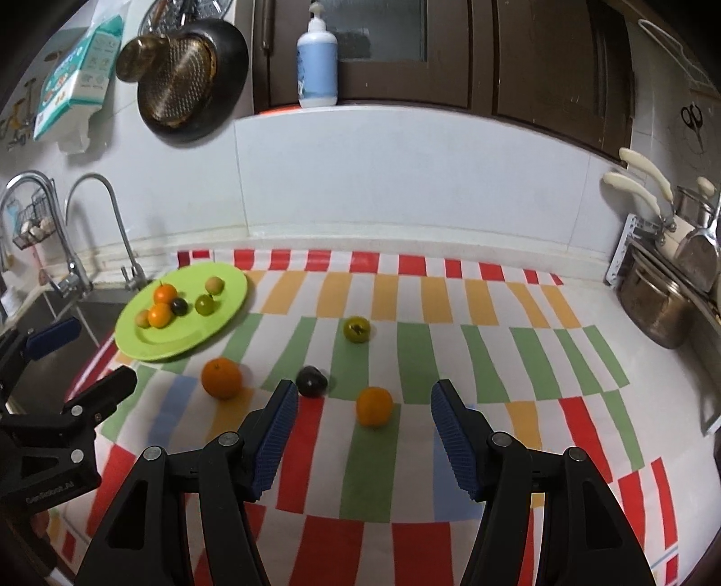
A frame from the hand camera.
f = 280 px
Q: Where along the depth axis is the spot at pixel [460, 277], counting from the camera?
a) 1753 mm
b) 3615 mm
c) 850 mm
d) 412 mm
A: d
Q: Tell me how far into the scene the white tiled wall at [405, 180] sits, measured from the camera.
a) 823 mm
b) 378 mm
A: b
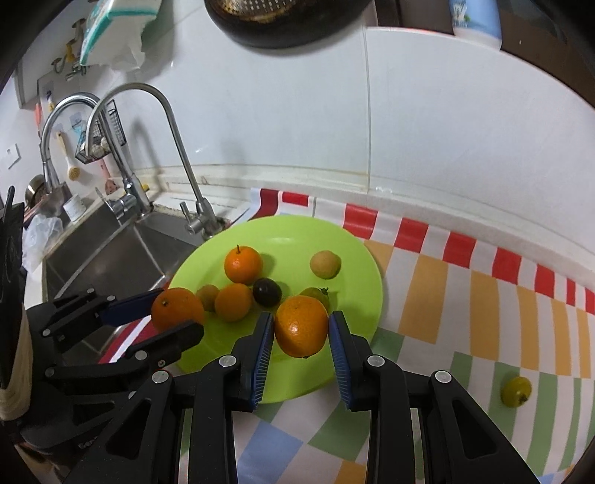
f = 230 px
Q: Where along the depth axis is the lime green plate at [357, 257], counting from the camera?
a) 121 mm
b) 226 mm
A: b
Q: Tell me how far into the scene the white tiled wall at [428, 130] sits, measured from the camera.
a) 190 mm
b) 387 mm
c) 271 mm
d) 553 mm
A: a
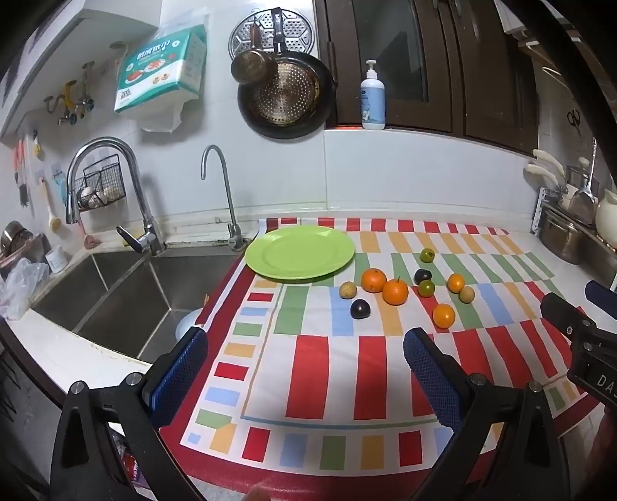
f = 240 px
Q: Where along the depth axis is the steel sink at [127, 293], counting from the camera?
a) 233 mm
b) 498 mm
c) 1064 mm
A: b
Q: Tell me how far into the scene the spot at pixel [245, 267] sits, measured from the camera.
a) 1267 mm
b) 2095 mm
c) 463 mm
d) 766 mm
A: c
